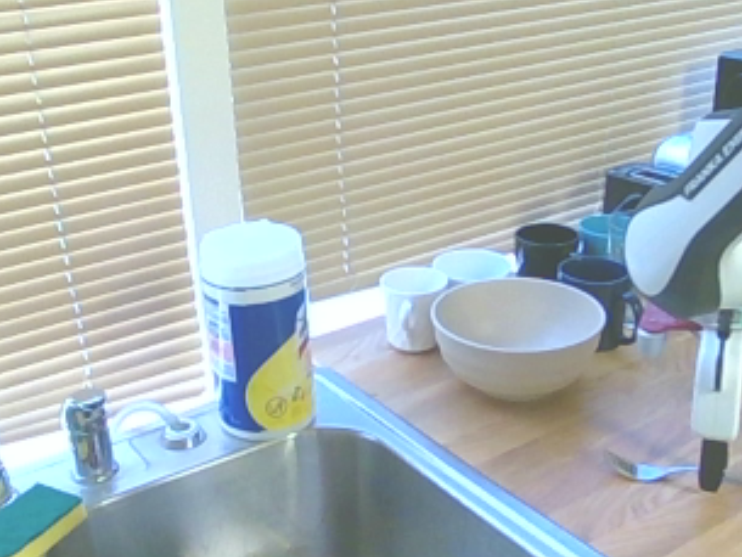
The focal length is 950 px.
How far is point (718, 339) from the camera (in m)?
0.753
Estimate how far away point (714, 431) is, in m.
0.772
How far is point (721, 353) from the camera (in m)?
0.746
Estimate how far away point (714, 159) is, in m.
0.614
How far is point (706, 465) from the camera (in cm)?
85.7
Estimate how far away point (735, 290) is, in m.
0.671
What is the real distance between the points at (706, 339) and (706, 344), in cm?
0.9
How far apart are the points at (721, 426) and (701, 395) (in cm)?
3.0
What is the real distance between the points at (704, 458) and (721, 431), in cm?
9.4
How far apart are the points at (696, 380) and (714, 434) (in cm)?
4.7
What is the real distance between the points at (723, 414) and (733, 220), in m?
0.223
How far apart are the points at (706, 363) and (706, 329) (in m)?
0.049
